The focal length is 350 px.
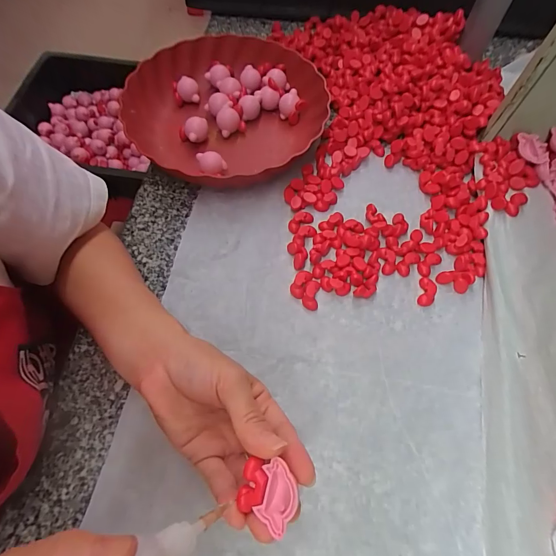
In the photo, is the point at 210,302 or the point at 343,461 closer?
the point at 343,461

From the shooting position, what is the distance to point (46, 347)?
1.026 feet

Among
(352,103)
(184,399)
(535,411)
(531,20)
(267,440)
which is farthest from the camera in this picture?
(531,20)

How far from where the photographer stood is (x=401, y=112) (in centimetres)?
45.9

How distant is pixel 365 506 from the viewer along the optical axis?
28.8cm

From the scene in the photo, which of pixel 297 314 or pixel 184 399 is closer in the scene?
pixel 184 399

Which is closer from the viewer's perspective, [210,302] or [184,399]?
[184,399]

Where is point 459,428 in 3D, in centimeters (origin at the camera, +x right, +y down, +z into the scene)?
(16.1, 13.3, 31.4)

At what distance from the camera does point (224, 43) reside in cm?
48.5

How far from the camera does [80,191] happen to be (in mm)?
309

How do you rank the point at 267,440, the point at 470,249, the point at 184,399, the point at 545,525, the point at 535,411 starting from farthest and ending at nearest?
the point at 470,249, the point at 535,411, the point at 545,525, the point at 184,399, the point at 267,440

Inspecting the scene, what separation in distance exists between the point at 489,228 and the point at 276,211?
0.233m

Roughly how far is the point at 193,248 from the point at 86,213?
0.110 metres

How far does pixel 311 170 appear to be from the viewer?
0.432m

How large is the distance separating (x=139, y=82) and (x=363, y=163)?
0.308 meters

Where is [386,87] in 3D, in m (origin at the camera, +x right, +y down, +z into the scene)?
(0.138, -0.242, 0.451)

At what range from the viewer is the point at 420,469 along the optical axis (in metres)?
0.299

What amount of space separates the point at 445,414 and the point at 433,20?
1.687 feet

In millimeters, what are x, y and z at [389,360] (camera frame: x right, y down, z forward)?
(106, 78, 336)

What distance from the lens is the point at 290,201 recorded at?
1.345 ft

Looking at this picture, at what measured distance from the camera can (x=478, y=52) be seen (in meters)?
0.451

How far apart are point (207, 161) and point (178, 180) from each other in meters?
0.042
